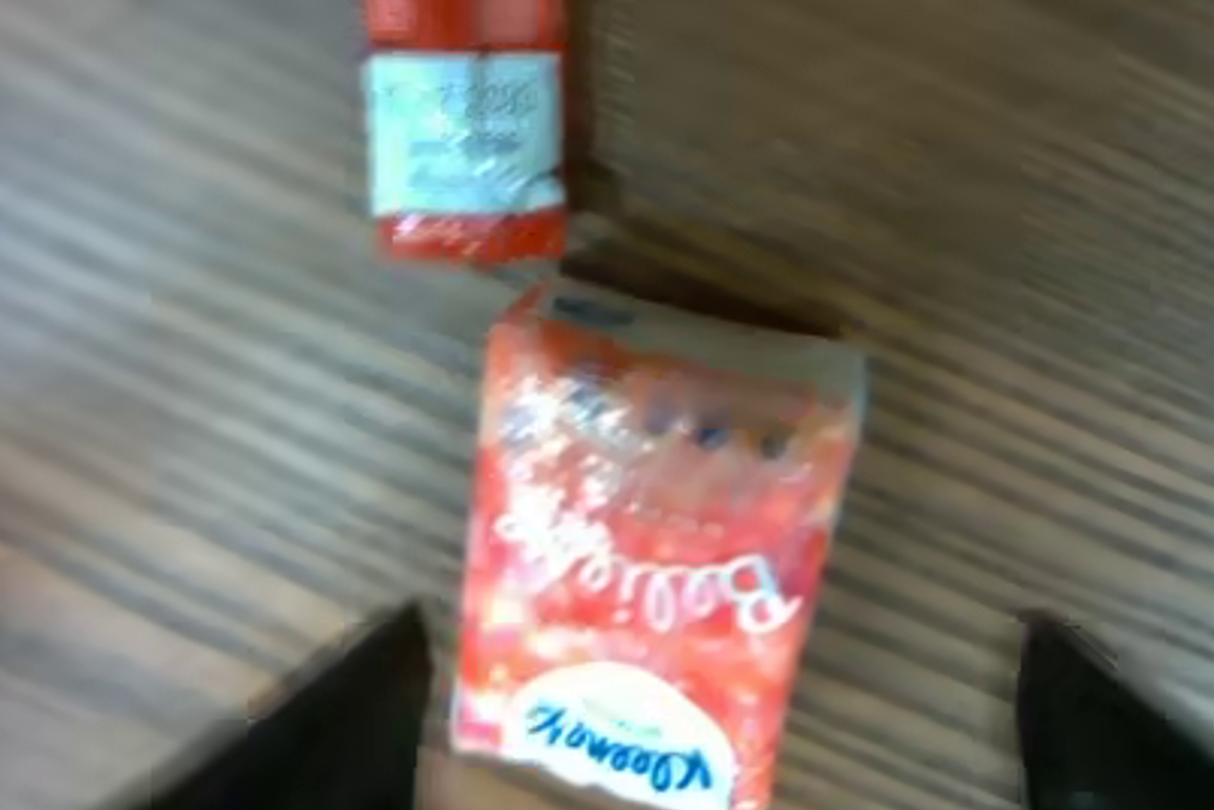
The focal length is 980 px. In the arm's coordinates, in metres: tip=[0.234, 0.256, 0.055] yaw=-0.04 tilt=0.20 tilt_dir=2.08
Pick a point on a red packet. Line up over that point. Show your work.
Red packet: pixel (656, 551)
Going straight down, the gripper lands at: (749, 491)
Gap right in the image ≈ -0.013 m
Gap up in the image ≈ -0.010 m
Image right, in the arm's axes = (cos(yaw), sin(yaw)) = (cos(-0.04), sin(-0.04)) = (0.999, -0.040)
Image up, in the arm's axes = (-sin(yaw), cos(yaw)) = (0.040, 0.999)
Move = gap right · image right + gap up · image up = -0.013 · (0.999, -0.040) + (-0.010) · (0.040, 0.999) = (-0.013, -0.009) m
New position = tip + move = (0.234, 0.256) + (-0.013, -0.009) = (0.221, 0.247) m
Length of the move = √((-0.013)² + (-0.009)²) = 0.016 m
Lined up to begin with (within 0.02 m)? 0.016 < 0.02, so yes
